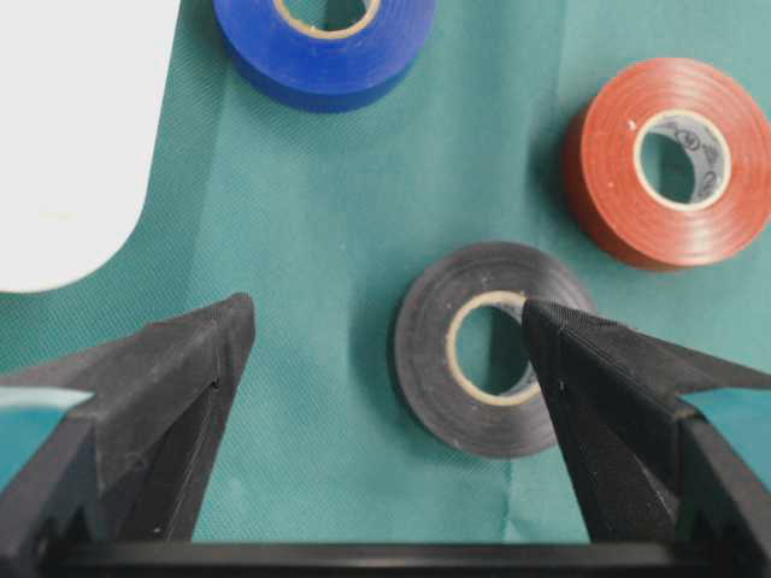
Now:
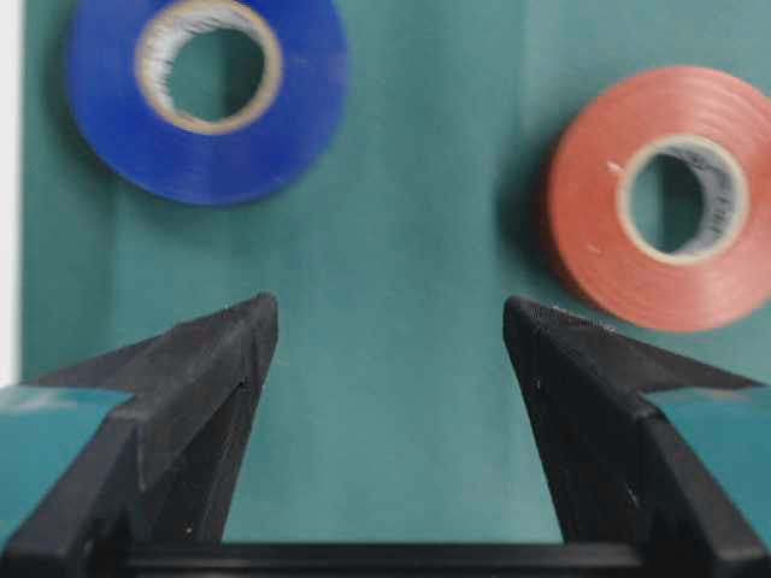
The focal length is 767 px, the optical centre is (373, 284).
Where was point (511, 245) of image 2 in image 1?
[539, 185]
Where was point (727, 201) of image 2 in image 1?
[713, 172]
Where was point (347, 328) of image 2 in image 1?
[398, 231]
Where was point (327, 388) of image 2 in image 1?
[375, 279]
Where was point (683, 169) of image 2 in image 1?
[677, 148]
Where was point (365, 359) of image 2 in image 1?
[410, 259]
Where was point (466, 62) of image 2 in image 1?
[516, 37]
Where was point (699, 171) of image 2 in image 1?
[690, 151]
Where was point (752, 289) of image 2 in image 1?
[731, 238]
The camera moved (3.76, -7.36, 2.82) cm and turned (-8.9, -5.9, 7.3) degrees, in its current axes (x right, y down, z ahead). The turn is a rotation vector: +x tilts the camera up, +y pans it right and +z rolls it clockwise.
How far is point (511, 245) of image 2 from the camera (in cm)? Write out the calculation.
In image 1: (539, 185)
Lens distortion: small
With the camera's turn undone = (539, 185) rotated by (8.9, 5.9, -7.3) degrees = (609, 29)
Disparity in y = 29 - 245 = -216 px
Pixels from centre = 29 - 284 = -255 px
Depth = (focal length × move down - pixels from centre × move ahead) / disparity = (767 × (-7.36) - (-255) × 2.82) / (-216) = (-5645.12 - (-719.1)) / (-216) = -4926.02 / (-216) = 22.8 cm
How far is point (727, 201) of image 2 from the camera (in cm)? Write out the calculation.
In image 1: (713, 172)
Lens distortion: small
With the camera's turn undone = (713, 172) rotated by (8.9, 5.9, -7.3) degrees = (802, -16)
Disparity in y = -16 - 201 = -217 px
Pixels from centre = -16 - 284 = -300 px
Depth = (focal length × move down - pixels from centre × move ahead) / disparity = (767 × (-7.36) - (-300) × 2.82) / (-217) = (-5645.12 - (-846)) / (-217) = -4799.12 / (-217) = 22.1 cm
